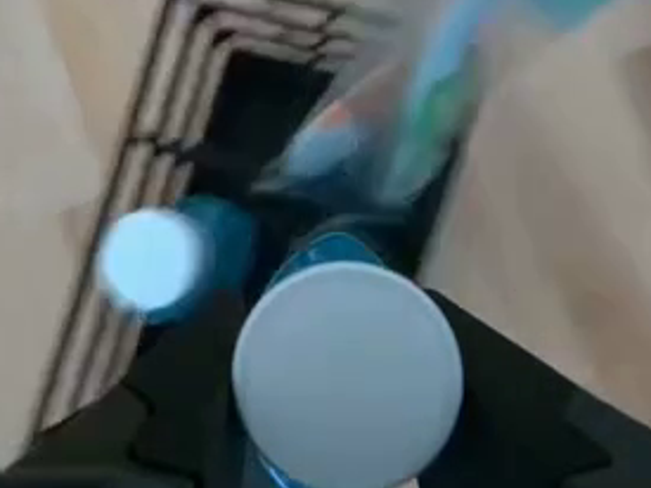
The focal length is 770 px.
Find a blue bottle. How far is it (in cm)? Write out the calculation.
Pixel: (325, 399)
Edges: (248, 428), (435, 306)
Apparent size = √((435 − 248)² + (428 − 306)²) = 223 px
True size ≈ 2.2 cm
Depth = focal length × true size ÷ apparent size = 770 × 2.2 ÷ 223 = 7.6 cm
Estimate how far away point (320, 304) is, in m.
0.08
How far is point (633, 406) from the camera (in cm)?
24.8
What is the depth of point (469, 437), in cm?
7.6
